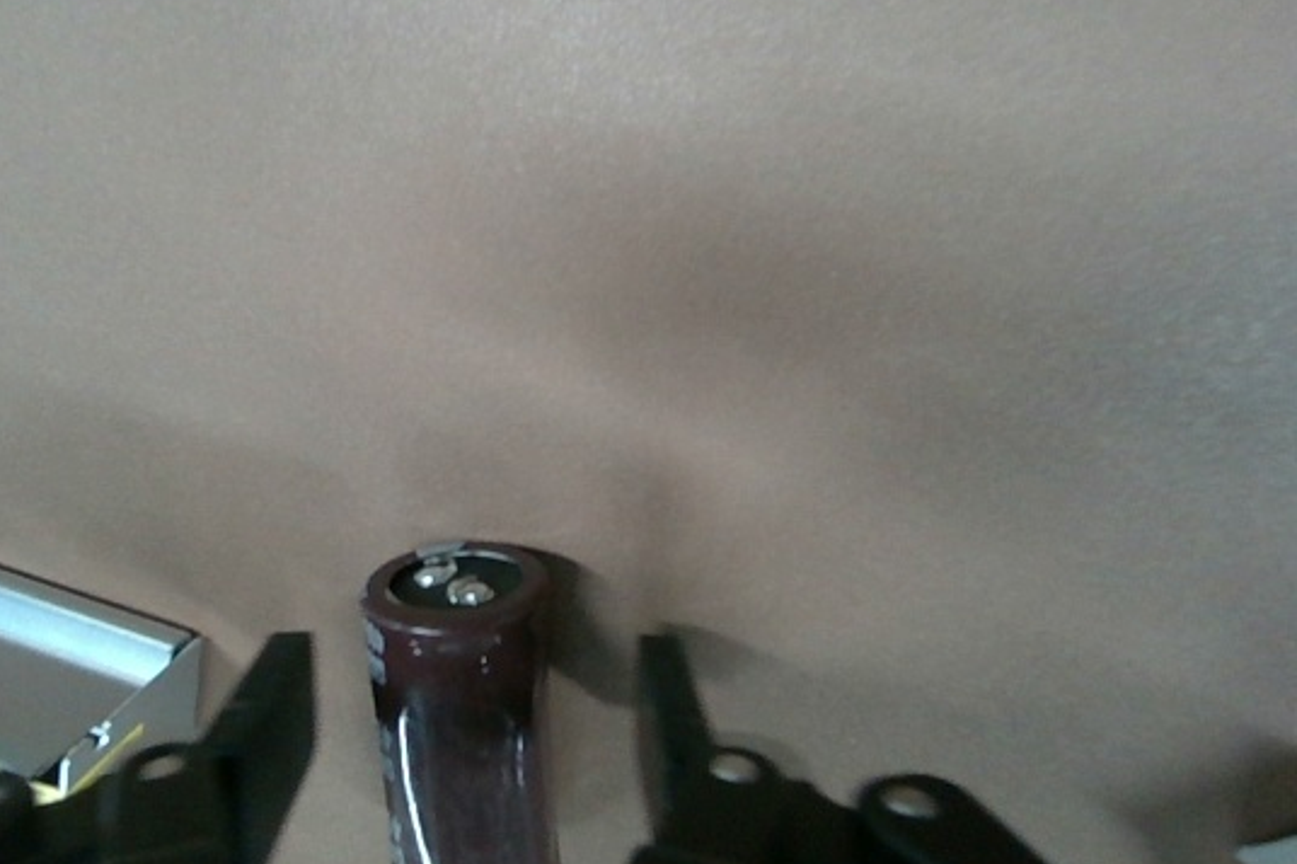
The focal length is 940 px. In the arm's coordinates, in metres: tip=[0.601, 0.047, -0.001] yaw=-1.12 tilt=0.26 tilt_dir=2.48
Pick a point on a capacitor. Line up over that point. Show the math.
Capacitor: at (460, 736)
Spot straight below the gripper: (471, 713)
Gap right in the image ≈ 0.007 m
Gap up in the image ≈ 0.014 m (as if seen from straight overhead; perspective puts the point's pixel below the landing spot)
Image right, in the arm's axes = (cos(yaw), sin(yaw)) = (cos(-1.12), sin(-1.12)) = (0.436, -0.900)
Image up, in the arm's axes = (-sin(yaw), cos(yaw)) = (0.900, 0.436)
Move = gap right × image right + gap up × image up = 0.007 × (0.436, -0.900) + 0.014 × (0.900, 0.436) = (0.016, 0.000) m
Target = tip + move = (0.601, 0.047) + (0.016, 0.000) = (0.617, 0.047) m
Distance to move = √(0.016² + 0.000²) = 0.016 m
Lined up already (within 0.02 m)? 0.016 < 0.02, so yes
